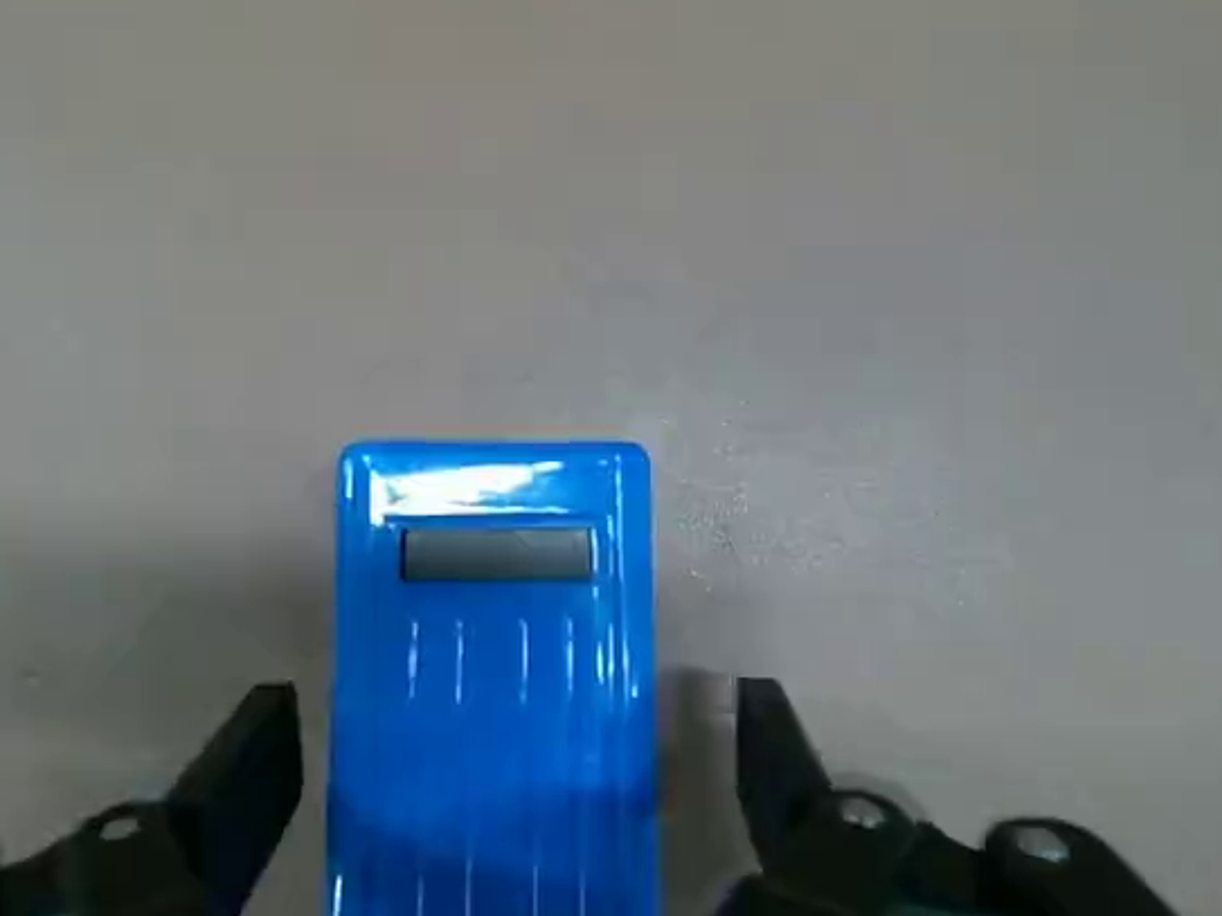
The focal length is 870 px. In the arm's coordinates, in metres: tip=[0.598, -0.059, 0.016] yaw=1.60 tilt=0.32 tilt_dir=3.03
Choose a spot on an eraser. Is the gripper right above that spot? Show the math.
Eraser: pixel (493, 595)
Going straight down, the gripper lands at: (524, 698)
Offset right in the picture ≈ -0.004 m
Offset up in the picture ≈ 0.019 m
Picture right, in the arm's axes = (cos(yaw), sin(yaw)) = (cos(1.60), sin(1.60)) = (-0.029, 1.000)
Picture up, in the arm's axes = (-sin(yaw), cos(yaw)) = (-1.000, -0.029)
Move = offset right × picture right + offset up × picture up = -0.004 × (-0.029, 1.000) + 0.019 × (-1.000, -0.029) = (-0.019, -0.005) m
Target = tip + move = (0.598, -0.059) + (-0.019, -0.005) = (0.579, -0.064) m
Length of the move = √((-0.019)² + (-0.005)²) = 0.01965 m
Lined up (within 0.02 m)? 0.01965 < 0.02, so yes
